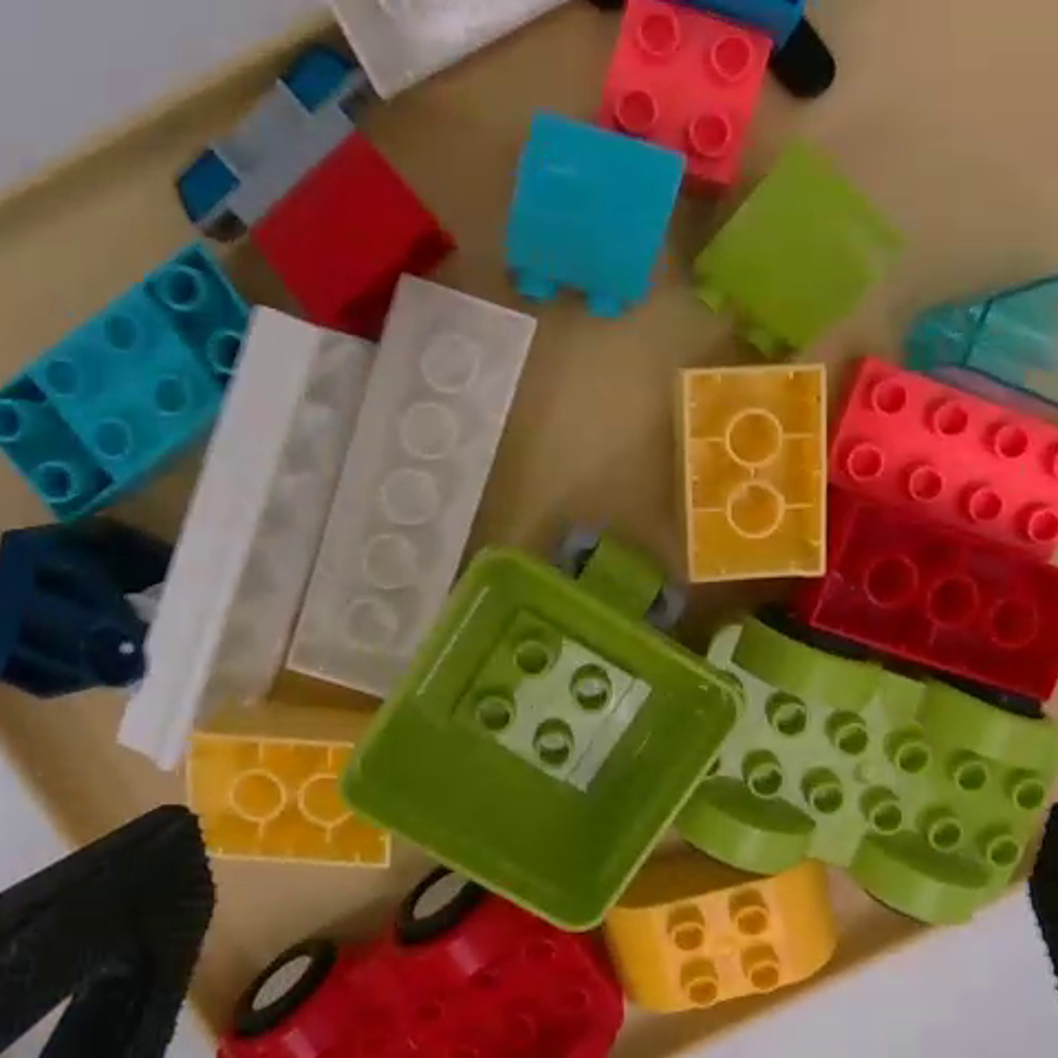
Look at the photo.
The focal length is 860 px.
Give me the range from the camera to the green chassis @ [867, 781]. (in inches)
8.2 in

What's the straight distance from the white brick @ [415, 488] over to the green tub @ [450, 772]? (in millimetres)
66 mm

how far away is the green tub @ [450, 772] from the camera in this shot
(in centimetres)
18.4 cm

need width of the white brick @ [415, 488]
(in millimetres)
33 mm

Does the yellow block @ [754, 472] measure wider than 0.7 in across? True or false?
true

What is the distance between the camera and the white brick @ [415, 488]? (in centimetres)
20.4 cm

